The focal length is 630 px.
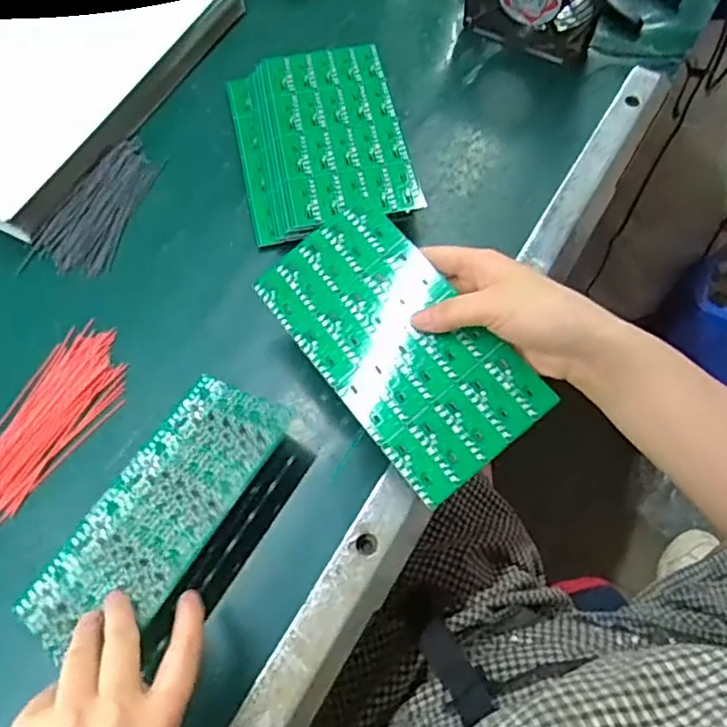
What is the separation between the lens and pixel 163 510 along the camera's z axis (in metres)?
0.41

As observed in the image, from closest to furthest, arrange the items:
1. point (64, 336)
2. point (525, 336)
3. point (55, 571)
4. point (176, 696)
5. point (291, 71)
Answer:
1. point (176, 696)
2. point (525, 336)
3. point (55, 571)
4. point (64, 336)
5. point (291, 71)

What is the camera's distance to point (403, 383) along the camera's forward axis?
0.40 m

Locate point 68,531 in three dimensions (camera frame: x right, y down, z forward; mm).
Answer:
(-194, 109, 423)

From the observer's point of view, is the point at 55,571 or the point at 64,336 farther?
the point at 64,336

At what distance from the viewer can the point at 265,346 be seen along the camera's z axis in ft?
1.56

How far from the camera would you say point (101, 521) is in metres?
0.42

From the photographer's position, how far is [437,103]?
562mm

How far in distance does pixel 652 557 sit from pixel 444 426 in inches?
32.80

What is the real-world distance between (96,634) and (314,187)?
338mm

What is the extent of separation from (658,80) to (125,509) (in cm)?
56.9

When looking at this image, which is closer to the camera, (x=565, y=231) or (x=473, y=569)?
(x=565, y=231)

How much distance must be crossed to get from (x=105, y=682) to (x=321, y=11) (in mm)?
594

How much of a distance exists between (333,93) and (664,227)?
0.68 metres

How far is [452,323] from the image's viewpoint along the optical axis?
385mm

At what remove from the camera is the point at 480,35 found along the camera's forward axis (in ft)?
1.95

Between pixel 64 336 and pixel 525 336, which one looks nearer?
pixel 525 336

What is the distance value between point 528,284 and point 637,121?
0.28m

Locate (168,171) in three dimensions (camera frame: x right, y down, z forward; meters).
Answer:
(-0.168, -0.166, 0.537)

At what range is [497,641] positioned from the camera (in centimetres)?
51.4

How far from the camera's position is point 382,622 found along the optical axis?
0.51m

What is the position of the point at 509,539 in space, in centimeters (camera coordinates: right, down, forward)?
(13.3, 16.0, 59.1)

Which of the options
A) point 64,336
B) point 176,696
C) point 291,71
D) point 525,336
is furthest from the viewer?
point 291,71
